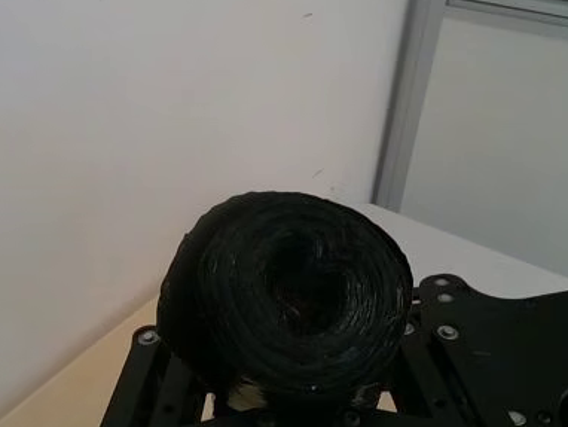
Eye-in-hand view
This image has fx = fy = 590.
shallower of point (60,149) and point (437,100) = point (60,149)
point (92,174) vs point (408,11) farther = point (408,11)
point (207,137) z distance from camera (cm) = 42.0
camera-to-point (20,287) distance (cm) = 31.3
